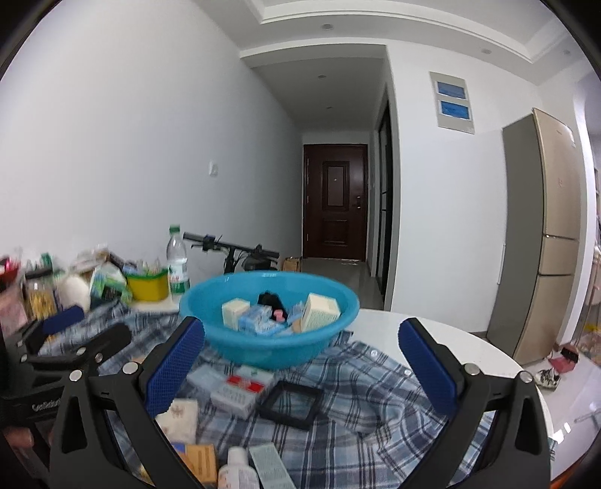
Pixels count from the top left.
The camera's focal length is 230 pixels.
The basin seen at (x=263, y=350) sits 308 mm from the camera.
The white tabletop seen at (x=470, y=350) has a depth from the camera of 360 mm.
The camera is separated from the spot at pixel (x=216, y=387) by 278 mm.
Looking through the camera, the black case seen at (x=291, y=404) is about 266 mm away.
